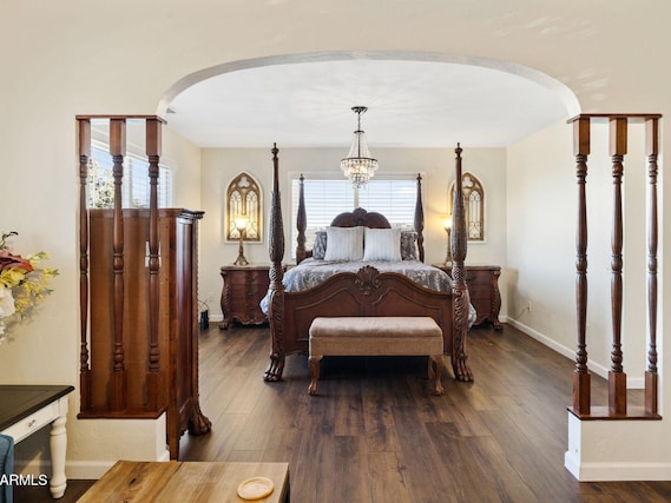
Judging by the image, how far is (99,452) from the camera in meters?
2.19

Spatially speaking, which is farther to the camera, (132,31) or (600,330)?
(600,330)

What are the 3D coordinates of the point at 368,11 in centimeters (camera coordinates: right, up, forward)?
(17, 121, 215)

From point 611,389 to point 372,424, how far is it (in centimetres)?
142

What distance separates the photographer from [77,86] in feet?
7.20

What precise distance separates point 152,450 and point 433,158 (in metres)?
5.27

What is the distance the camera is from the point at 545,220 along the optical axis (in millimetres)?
5050

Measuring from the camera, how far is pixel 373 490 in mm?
2102

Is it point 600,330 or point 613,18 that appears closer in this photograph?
point 613,18

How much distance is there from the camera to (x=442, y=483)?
85.1 inches

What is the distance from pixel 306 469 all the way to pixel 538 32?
2578 mm

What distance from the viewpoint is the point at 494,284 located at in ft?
18.8

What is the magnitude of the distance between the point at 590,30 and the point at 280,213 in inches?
107

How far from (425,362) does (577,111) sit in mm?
2775

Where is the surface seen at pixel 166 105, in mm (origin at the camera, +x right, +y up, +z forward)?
(-899, 781, 2288)

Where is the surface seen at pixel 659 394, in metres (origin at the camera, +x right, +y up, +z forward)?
(1.67, -0.73, 2.18)

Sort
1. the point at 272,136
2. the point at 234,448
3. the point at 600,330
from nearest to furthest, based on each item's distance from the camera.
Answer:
1. the point at 234,448
2. the point at 600,330
3. the point at 272,136

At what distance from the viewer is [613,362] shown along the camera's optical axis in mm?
2212

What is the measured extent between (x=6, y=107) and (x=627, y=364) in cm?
458

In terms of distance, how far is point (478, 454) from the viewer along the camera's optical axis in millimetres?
2451

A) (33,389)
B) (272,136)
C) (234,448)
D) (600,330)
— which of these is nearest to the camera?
(33,389)

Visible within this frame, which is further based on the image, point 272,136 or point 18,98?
point 272,136

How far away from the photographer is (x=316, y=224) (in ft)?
20.6
